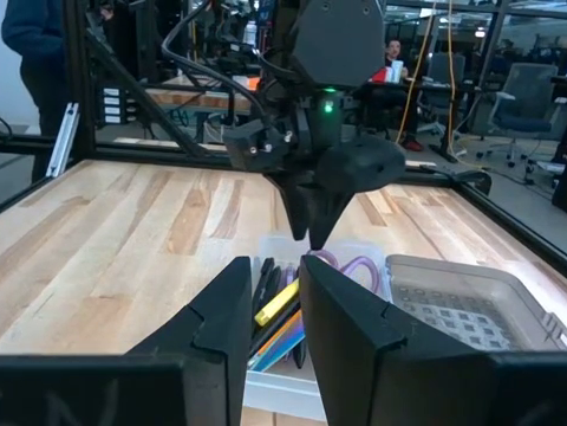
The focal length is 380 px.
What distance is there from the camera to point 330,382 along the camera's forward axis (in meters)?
0.084

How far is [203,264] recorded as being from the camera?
1.422 feet

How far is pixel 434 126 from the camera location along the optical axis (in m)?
3.614

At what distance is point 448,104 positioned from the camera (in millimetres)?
3536

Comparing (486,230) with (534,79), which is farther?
(534,79)

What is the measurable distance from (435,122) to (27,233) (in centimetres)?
367.0

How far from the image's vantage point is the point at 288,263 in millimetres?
440

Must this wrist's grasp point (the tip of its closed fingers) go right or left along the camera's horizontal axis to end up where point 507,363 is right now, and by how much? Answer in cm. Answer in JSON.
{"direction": "right", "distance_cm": 2.1}

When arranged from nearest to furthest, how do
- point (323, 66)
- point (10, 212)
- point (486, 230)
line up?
point (323, 66) < point (10, 212) < point (486, 230)

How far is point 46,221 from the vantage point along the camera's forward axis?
48.9cm

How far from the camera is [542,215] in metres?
2.730

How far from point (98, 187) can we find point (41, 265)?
0.250m

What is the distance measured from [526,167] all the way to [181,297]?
3815mm

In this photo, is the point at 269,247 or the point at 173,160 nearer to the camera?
the point at 269,247

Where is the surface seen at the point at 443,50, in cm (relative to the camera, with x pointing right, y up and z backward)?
(134.0, 136.8, -334.3)

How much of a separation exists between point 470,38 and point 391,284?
11.857 feet

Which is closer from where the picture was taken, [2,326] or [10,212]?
[2,326]

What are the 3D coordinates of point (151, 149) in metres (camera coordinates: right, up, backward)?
(-0.275, 0.132, -0.779)

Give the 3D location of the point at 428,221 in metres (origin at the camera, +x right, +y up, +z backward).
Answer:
(0.221, -0.014, -0.610)

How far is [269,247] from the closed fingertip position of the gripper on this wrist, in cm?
33.0

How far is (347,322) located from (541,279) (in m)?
0.504

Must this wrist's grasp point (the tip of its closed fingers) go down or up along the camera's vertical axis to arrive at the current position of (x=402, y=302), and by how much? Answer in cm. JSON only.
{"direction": "down", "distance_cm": 7.2}

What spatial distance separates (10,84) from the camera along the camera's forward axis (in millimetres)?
2967

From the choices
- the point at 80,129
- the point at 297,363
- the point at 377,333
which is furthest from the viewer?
the point at 80,129

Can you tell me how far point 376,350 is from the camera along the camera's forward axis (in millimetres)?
63

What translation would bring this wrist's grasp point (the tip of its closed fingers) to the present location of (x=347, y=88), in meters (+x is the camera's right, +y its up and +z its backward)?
(0.044, 0.107, -0.165)

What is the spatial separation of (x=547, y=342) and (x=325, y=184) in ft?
0.793
